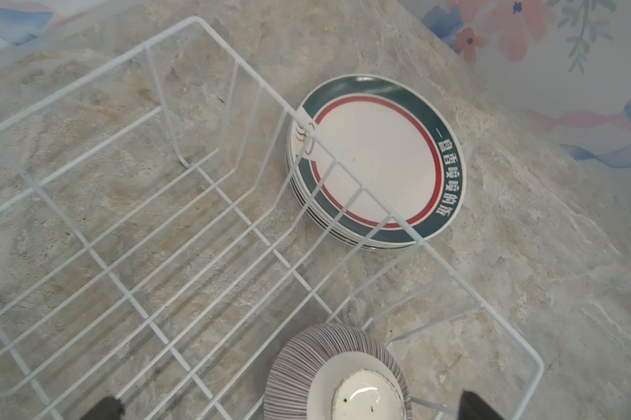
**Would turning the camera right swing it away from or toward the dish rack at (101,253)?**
away from

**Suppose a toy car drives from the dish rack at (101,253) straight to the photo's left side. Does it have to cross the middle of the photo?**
no

